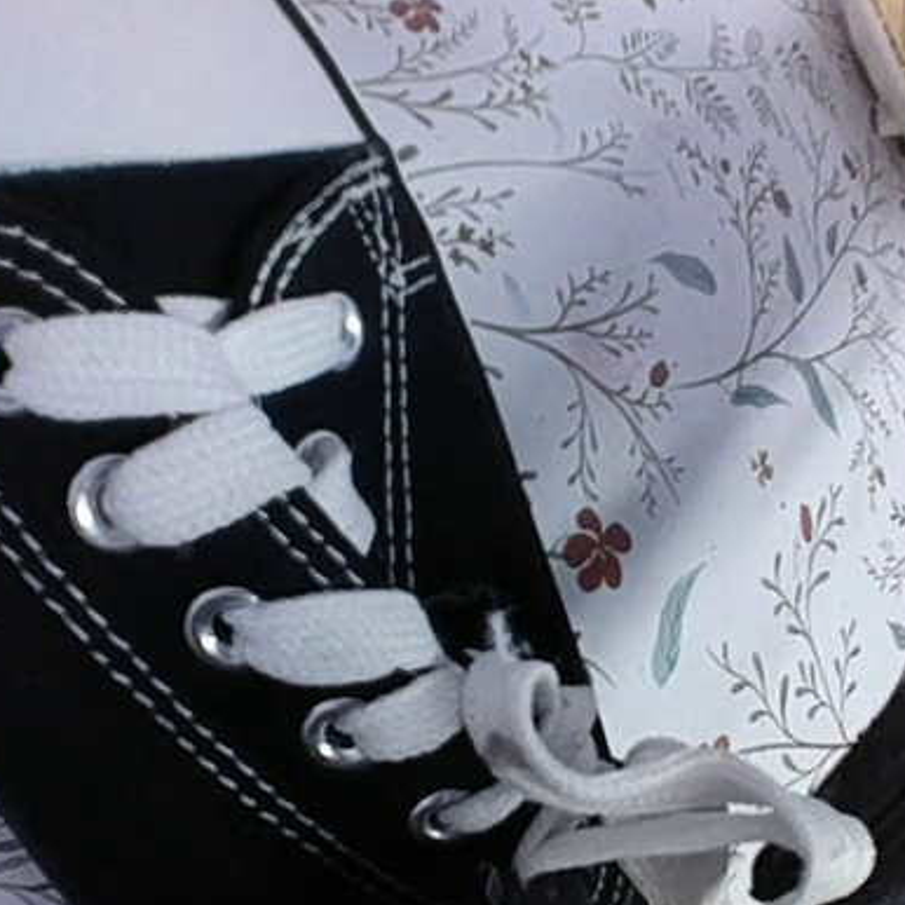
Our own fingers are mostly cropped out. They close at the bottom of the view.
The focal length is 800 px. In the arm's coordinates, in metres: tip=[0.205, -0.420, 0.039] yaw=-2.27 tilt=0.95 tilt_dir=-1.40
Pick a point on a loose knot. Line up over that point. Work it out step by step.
Loose knot: pixel (542, 725)
Spot straight below the gripper: (382, 848)
Offset right in the picture: about -0.009 m (measured parallel to the ground, though from here the point appears right of the landing spot)
Offset up in the picture: about 0.024 m
Picture right, in the arm's axes = (cos(yaw), sin(yaw)) = (cos(-2.27), sin(-2.27)) = (-0.644, -0.765)
Picture up, in the arm's axes = (-sin(yaw), cos(yaw)) = (0.765, -0.644)
Move = offset right * picture right + offset up * picture up = -0.009 * (-0.644, -0.765) + 0.024 * (0.765, -0.644) = (0.024, -0.009) m
New position = tip + move = (0.205, -0.420) + (0.024, -0.009) = (0.229, -0.429) m
Length of the move = sqrt(0.024^2 + (-0.009)^2) = 0.026 m
Lined up to begin with (within 0.02 m)? 0.026 >= 0.02, so no
